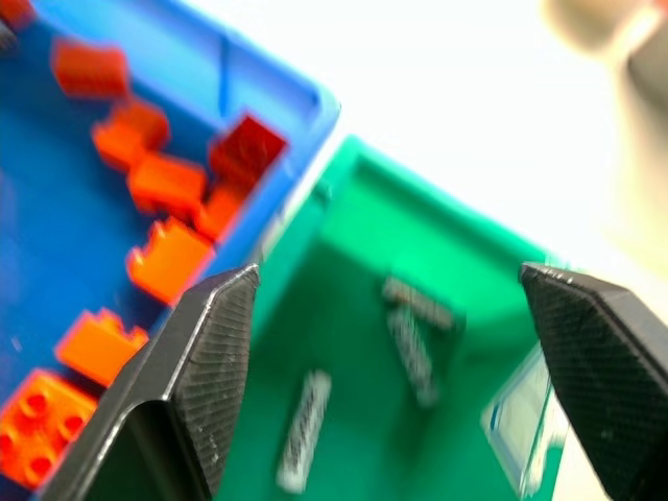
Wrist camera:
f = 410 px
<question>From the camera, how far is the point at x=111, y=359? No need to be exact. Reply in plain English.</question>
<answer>Close to 16 cm.</answer>
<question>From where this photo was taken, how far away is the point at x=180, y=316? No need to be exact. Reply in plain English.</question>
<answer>Close to 7 cm.</answer>
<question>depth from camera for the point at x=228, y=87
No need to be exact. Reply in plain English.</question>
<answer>I'd estimate 21 cm.</answer>
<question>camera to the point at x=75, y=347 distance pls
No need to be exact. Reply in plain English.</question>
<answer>Around 16 cm.</answer>
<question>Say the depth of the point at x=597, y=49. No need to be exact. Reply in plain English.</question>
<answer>Its depth is about 37 cm.</answer>
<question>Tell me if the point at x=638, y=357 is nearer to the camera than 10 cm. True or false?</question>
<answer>true</answer>
